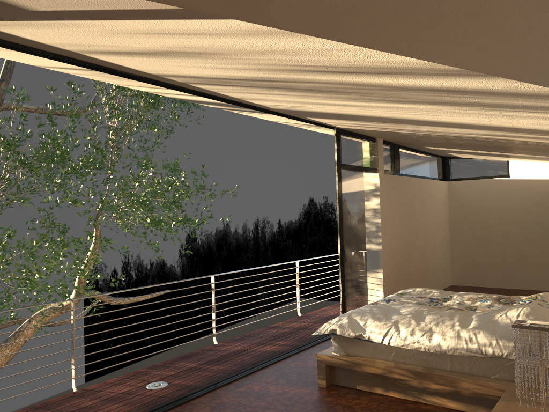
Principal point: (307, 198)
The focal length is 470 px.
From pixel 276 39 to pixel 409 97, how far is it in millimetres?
1392

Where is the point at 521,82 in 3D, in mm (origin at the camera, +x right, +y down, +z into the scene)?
(1133, -613, 2504)

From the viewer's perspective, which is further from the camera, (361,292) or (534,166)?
(534,166)

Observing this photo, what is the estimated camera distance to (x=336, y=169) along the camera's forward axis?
18.9 ft

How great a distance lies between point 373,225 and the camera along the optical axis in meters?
6.50

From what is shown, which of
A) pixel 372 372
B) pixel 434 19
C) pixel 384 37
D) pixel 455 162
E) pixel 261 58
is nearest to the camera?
pixel 434 19

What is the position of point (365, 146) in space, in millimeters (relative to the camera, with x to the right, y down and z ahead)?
(780, -712, 6401)

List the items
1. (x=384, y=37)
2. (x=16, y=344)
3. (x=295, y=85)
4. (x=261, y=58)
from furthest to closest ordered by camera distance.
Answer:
(x=16, y=344) > (x=295, y=85) > (x=261, y=58) > (x=384, y=37)

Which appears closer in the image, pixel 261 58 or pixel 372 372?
pixel 261 58

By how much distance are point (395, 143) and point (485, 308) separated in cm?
368

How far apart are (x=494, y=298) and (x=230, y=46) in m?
3.28

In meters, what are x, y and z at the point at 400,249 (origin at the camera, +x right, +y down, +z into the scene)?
(1.39, 0.75, 7.12)

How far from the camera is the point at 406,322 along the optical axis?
370 cm

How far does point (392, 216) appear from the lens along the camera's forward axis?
22.7ft

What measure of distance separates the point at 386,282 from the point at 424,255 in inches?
59.9

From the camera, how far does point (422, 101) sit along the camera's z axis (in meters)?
3.37

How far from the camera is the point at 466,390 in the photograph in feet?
11.0

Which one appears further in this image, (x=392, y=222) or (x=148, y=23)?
(x=392, y=222)

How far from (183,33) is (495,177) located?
7616 mm

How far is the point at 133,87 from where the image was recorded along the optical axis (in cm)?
420

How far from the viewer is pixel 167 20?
202 cm

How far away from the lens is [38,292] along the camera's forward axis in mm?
5786

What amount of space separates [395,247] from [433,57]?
5.03 meters
